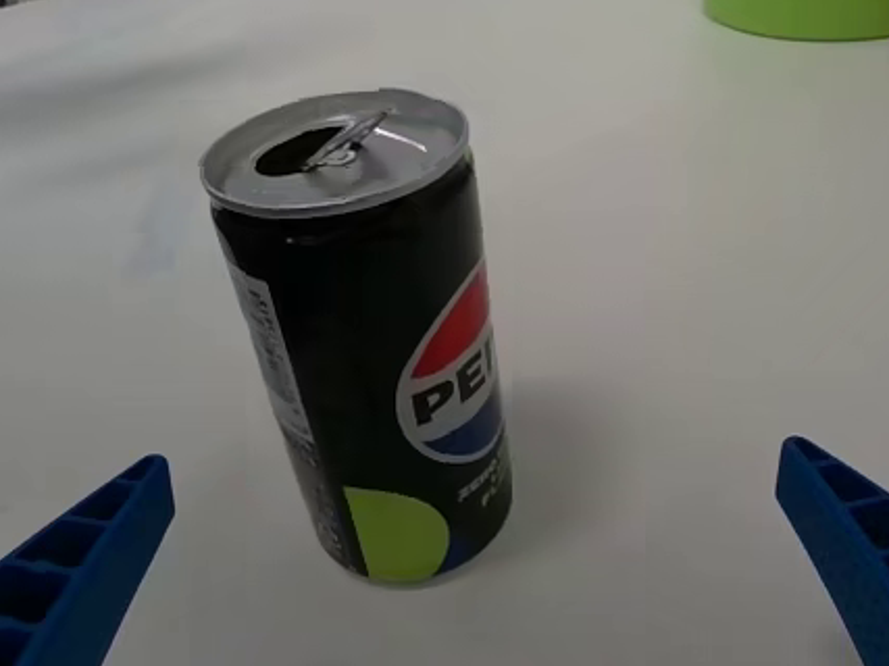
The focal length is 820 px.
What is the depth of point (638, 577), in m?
0.186
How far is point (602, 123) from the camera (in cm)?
39.5
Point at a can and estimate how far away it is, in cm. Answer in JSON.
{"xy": [367, 327], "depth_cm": 14.9}
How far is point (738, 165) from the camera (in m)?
0.346
